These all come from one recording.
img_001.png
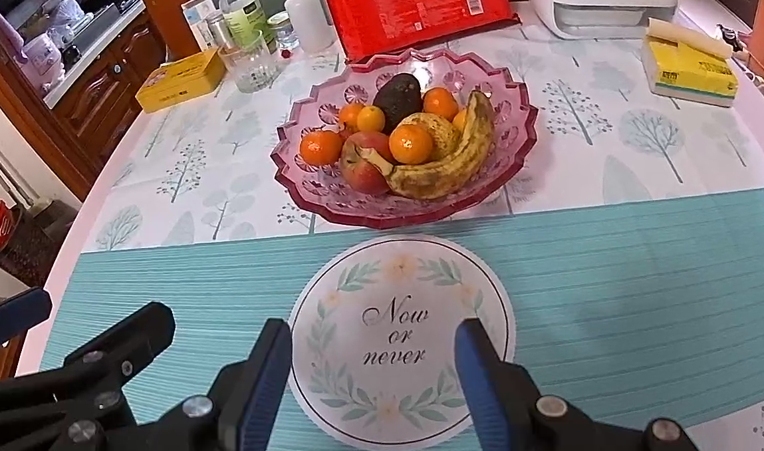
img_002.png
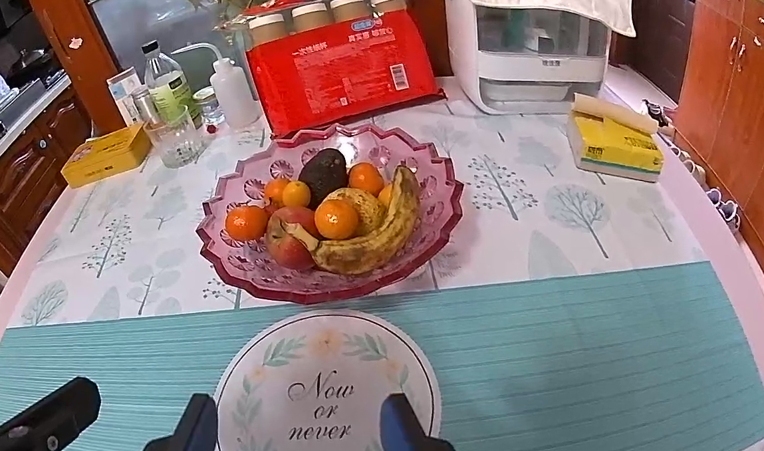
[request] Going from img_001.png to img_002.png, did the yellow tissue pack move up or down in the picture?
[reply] down
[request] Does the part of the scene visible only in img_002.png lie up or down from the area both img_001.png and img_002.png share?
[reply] up
